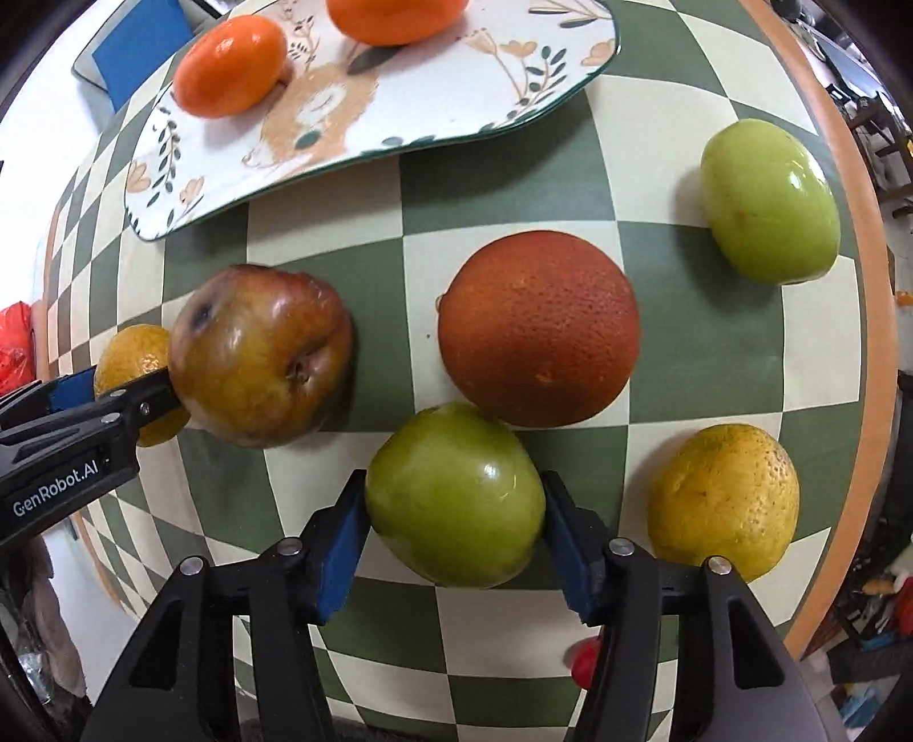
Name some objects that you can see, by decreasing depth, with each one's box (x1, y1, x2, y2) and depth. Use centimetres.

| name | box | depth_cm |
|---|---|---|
| small red fruit | [571, 637, 601, 691] | 12.2 |
| brown bruised apple | [169, 264, 352, 447] | 8.1 |
| reddish-brown orange fruit | [438, 231, 640, 428] | 7.4 |

